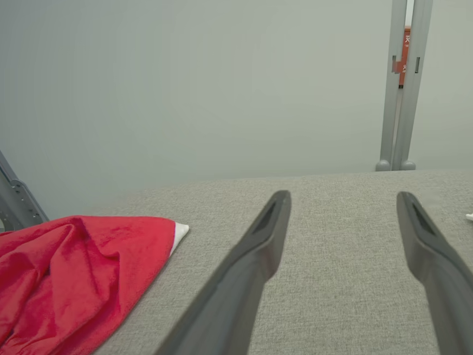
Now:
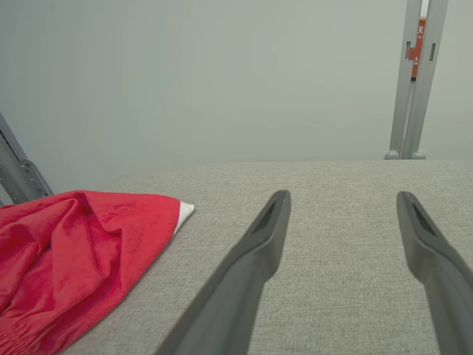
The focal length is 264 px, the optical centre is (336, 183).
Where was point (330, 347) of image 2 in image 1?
out of view
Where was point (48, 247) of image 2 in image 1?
[47, 273]
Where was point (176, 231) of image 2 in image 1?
[172, 252]
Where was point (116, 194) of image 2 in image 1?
[112, 217]
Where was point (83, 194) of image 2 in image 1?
[79, 219]
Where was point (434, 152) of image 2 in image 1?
[424, 161]
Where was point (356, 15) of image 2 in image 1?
[343, 32]
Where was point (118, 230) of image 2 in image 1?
[116, 253]
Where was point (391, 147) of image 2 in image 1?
[382, 157]
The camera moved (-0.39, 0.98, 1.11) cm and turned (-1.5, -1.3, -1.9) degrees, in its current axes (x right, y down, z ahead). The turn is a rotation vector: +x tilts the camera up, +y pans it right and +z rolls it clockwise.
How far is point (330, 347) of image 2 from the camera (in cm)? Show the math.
Same point in image 1: out of view, so can't triangulate
Depth ~ 16.5 cm
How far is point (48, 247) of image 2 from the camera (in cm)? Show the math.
Same point in image 1: (47, 273)
Lens distortion: too large to triangulate
Depth ~ 20.4 cm
